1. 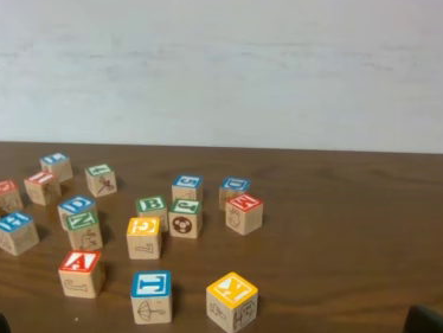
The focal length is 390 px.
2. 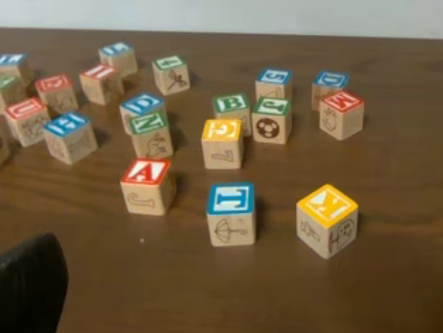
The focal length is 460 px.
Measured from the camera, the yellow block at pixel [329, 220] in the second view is 290 mm away.
